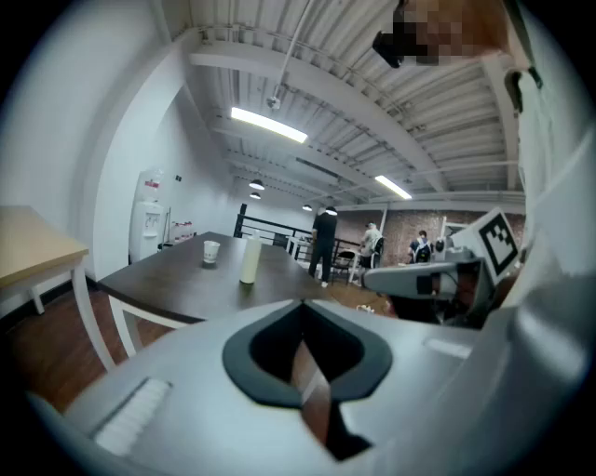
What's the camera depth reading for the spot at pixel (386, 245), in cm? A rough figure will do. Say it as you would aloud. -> Three hundred sixty centimetres
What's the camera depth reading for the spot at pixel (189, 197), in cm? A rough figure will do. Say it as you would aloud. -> Two hundred fifty-three centimetres
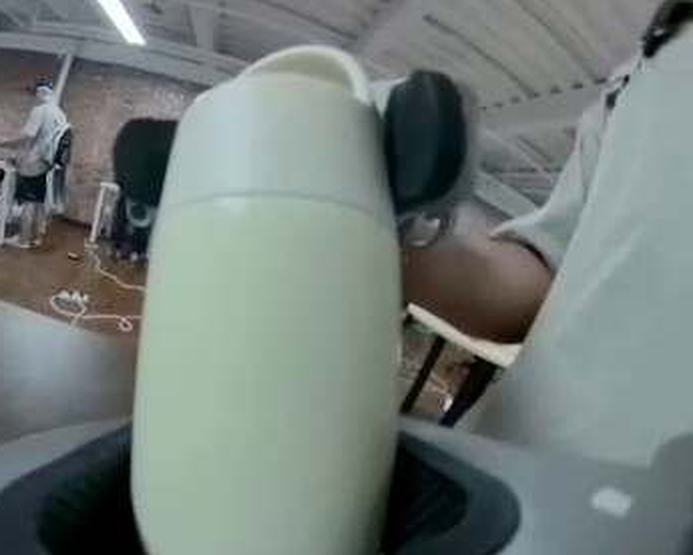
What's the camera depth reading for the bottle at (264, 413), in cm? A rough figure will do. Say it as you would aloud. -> Six centimetres
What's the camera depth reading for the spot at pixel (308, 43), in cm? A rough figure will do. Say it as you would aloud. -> Two hundred sixty-three centimetres
